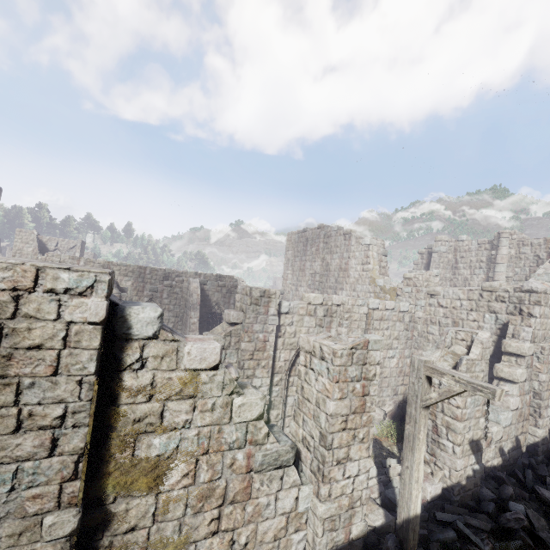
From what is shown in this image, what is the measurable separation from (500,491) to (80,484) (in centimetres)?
1113

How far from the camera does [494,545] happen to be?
22.2 ft

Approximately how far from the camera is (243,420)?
4926mm

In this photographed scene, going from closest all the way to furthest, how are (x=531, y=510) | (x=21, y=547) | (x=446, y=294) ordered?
(x=21, y=547) < (x=531, y=510) < (x=446, y=294)

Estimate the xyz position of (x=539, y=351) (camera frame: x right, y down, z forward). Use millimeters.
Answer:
(9895, 2880, 10297)

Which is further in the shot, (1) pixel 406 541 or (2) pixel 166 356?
(1) pixel 406 541

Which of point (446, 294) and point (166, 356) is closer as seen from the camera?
point (166, 356)

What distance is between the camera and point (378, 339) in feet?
19.9

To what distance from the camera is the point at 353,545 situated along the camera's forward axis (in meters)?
5.80

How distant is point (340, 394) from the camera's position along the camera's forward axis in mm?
5582

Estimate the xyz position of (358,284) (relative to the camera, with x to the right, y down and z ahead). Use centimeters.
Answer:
(589, 63, 1934)

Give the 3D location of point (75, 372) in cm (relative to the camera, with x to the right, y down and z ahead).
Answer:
(-253, 124, 348)

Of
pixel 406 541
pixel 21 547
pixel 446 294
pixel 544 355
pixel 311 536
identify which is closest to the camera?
pixel 21 547

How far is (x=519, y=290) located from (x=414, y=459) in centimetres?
999

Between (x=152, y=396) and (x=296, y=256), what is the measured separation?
23519 millimetres

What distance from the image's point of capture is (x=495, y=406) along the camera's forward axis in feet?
32.3

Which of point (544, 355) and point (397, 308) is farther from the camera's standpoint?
point (397, 308)

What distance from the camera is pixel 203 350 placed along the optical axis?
4535mm

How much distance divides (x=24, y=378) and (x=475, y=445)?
34.7 feet

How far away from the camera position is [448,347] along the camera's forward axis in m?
9.00

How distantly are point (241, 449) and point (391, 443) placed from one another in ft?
31.4

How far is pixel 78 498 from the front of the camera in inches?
139

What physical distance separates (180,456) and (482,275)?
950 inches
